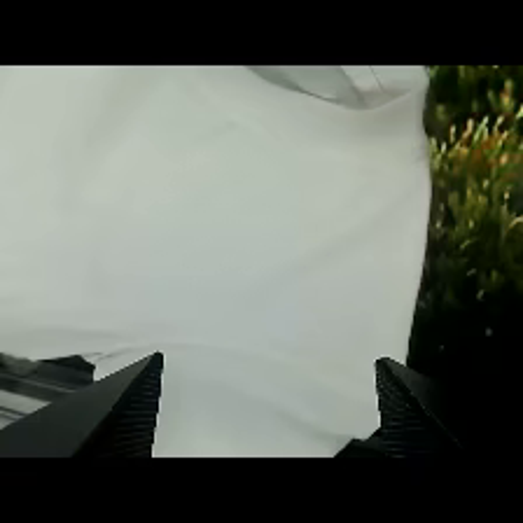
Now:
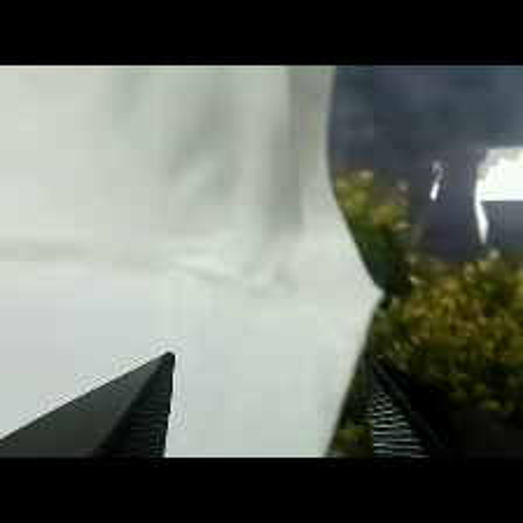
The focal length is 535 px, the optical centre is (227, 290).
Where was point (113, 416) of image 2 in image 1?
on the gripper
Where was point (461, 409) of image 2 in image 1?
on the gripper
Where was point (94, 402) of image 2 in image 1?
on the gripper
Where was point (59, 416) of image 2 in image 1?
on the gripper
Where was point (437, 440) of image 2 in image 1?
on the gripper
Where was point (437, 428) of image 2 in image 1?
on the gripper
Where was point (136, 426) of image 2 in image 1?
on the gripper
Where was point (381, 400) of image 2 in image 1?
on the gripper
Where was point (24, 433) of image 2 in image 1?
on the gripper
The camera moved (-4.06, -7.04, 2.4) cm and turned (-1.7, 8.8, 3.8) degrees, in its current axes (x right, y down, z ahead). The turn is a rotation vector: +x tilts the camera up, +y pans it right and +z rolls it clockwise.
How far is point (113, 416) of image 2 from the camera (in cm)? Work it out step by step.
Same point in image 1: it moves with the camera, so can't triangulate
Estimated depth ≈ 12.0 cm
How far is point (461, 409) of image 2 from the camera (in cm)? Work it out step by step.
Same point in image 1: it moves with the camera, so can't triangulate
Estimated depth ≈ 12.2 cm
